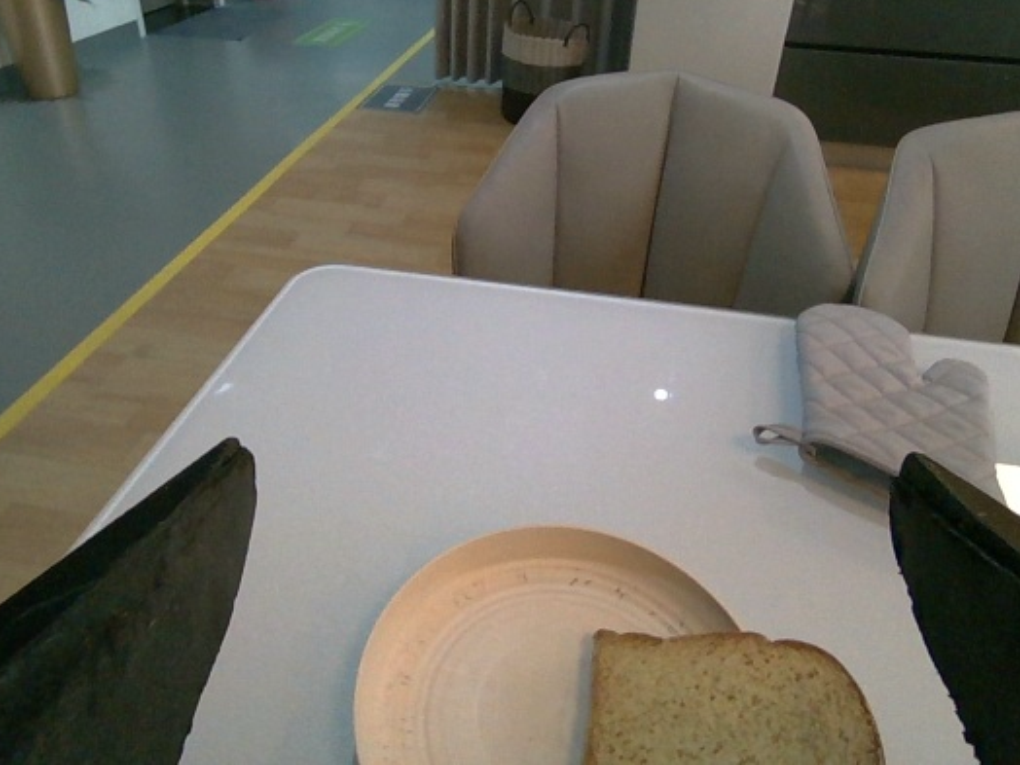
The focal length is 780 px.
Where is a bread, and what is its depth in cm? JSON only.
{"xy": [728, 695], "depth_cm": 39.6}
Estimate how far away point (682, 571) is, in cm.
47.6
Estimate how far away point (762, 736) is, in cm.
37.5
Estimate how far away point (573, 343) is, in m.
0.766
